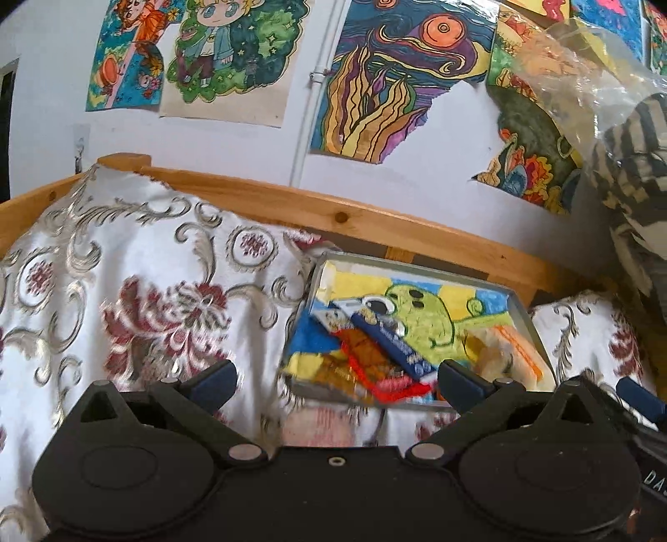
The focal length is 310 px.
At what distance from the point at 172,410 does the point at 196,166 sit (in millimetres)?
554

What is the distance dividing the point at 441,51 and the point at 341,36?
0.17 meters

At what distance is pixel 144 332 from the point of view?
0.815ft

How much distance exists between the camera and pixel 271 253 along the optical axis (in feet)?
1.26

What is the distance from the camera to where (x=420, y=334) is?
0.42 metres

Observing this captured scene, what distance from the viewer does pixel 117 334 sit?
228mm

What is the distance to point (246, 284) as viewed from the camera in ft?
1.14

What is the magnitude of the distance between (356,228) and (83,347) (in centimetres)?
40.5

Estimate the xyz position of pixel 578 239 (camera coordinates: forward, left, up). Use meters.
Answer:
(0.509, -0.510, 0.103)

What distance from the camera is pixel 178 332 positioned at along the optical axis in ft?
0.89

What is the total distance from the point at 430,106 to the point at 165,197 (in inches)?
16.82

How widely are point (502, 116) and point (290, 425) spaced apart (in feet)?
1.88

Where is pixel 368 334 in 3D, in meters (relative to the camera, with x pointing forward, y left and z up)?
(0.392, -0.040, -0.060)

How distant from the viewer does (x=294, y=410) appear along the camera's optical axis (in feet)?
1.03

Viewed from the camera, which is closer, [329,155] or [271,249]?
[271,249]

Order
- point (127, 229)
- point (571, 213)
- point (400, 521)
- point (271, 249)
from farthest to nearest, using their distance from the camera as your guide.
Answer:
point (571, 213) → point (271, 249) → point (127, 229) → point (400, 521)

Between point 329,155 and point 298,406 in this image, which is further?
point 329,155

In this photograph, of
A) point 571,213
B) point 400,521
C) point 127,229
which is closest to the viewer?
point 400,521

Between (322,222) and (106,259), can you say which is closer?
(106,259)

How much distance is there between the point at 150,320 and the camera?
25.8cm

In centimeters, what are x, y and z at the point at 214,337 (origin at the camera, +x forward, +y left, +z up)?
(29.0, 12.2, -4.9)

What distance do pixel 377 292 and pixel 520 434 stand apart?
1.400ft

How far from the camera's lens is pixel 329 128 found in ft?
1.54
